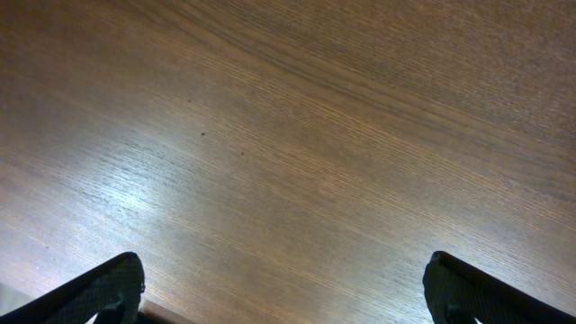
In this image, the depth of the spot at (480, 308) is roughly 7.0 cm.
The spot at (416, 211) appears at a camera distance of 25.8 cm.
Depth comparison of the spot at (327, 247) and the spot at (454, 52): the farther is the spot at (327, 247).
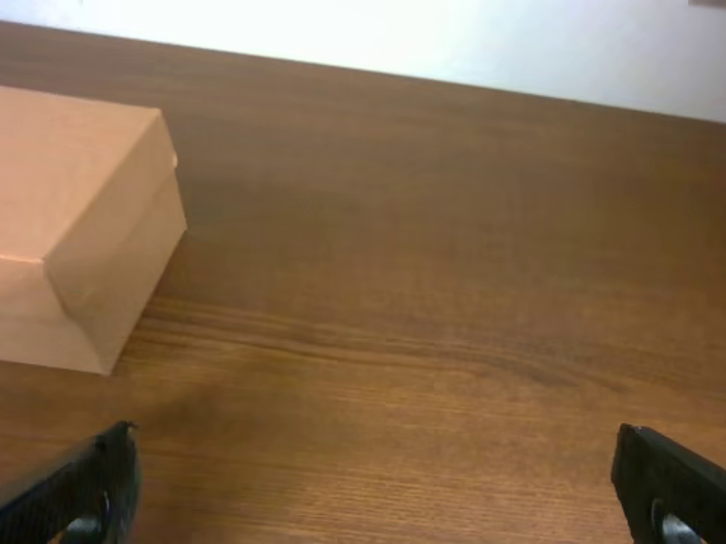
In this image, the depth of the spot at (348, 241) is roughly 39.1 cm.
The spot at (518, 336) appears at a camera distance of 34.2 cm.
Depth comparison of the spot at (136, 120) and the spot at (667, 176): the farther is the spot at (667, 176).
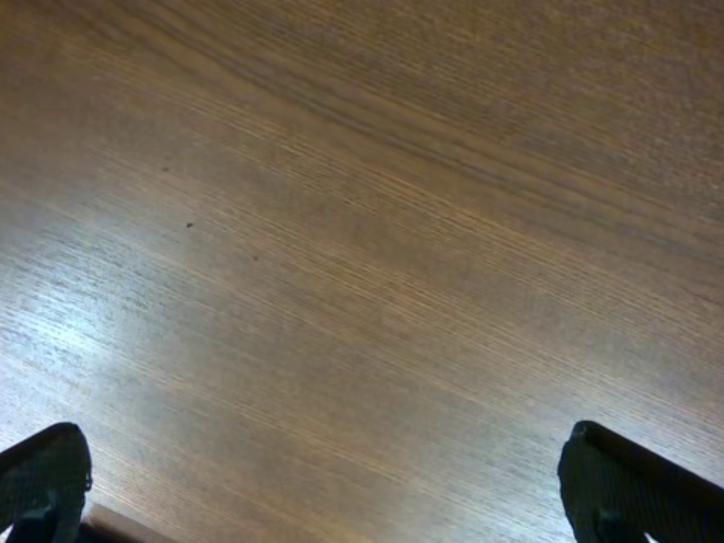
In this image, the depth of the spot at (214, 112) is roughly 24.9 cm.
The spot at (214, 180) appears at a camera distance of 25.9 cm.
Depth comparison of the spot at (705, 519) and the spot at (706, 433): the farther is the spot at (706, 433).
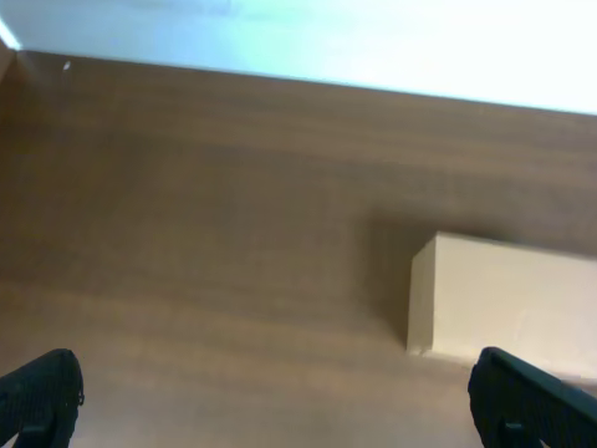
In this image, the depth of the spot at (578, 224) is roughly 62.6 cm.
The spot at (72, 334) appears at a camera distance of 52.6 cm.
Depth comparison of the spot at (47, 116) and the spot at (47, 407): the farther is the spot at (47, 116).
